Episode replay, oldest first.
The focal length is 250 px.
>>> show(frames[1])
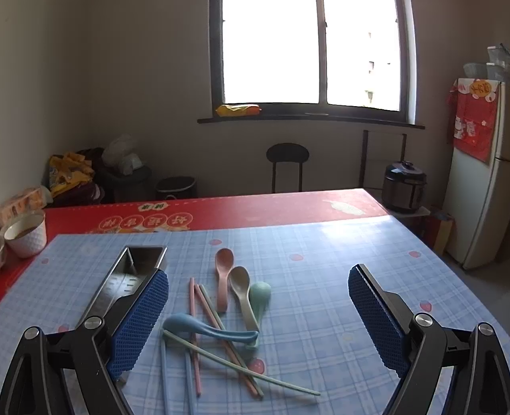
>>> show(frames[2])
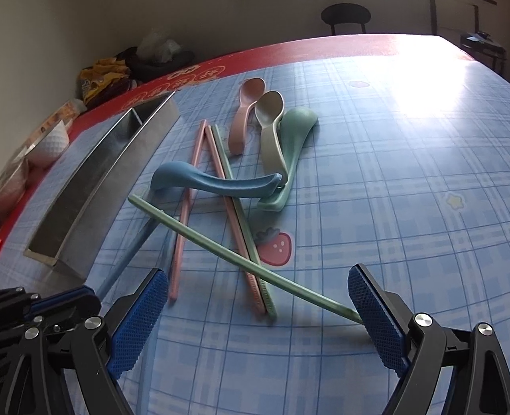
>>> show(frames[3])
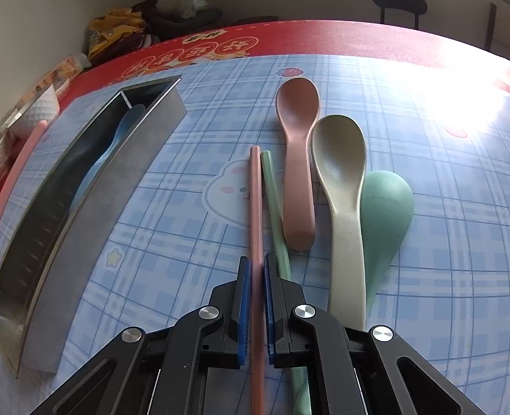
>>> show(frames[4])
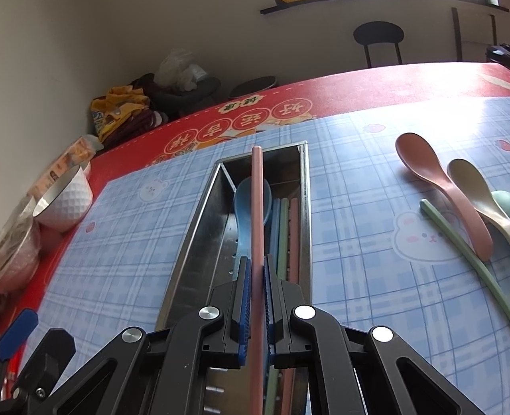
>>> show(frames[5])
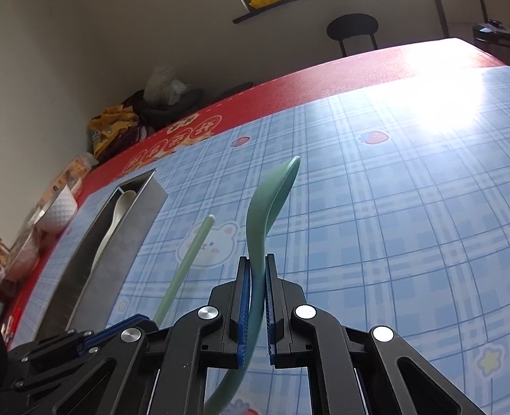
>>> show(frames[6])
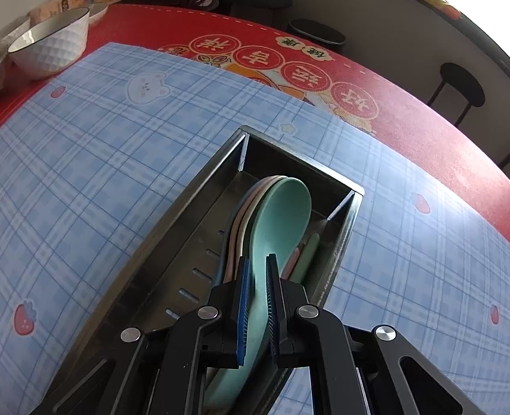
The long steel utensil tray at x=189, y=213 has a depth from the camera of 139 millimeters.
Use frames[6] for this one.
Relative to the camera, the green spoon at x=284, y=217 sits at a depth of 149 millimeters.
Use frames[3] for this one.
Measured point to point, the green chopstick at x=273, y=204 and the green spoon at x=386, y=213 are 65 millimeters apart.
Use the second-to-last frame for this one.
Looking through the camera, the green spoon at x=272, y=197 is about 118 millimeters away.
